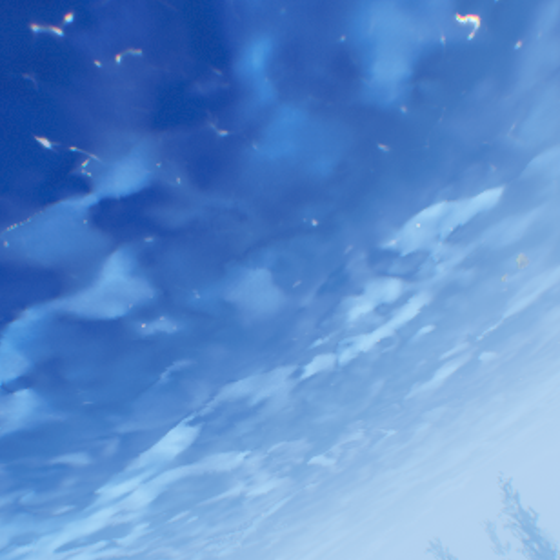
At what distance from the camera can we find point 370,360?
58.2 ft

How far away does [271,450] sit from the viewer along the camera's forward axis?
19419 mm

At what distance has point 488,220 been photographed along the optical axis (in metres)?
14.7

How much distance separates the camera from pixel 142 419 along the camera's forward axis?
13.1 meters

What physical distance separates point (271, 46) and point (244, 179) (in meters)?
1.99

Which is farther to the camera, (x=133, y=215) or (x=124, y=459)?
(x=124, y=459)

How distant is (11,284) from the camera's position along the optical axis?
27.2 ft

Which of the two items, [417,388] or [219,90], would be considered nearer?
[219,90]

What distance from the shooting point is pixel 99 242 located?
8.62 metres

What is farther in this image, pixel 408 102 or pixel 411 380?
pixel 411 380

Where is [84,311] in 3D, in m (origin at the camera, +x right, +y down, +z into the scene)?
(-3.24, 0.57, 9.49)

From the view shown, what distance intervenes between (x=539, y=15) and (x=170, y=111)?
20.5 ft

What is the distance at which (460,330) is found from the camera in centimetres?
1983

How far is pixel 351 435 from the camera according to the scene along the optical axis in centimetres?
2300

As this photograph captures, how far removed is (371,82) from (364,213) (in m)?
2.91

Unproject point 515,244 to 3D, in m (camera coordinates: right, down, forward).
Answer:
(6.38, -0.80, 16.68)

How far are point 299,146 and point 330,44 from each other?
1.52m

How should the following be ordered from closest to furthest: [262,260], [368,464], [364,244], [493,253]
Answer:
[262,260]
[364,244]
[493,253]
[368,464]

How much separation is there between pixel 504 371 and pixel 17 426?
23.1 meters

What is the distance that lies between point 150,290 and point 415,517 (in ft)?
189

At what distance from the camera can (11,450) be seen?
1126 centimetres

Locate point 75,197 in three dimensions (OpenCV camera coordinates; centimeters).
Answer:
(-271, -103, 786)

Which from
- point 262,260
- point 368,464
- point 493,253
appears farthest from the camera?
point 368,464
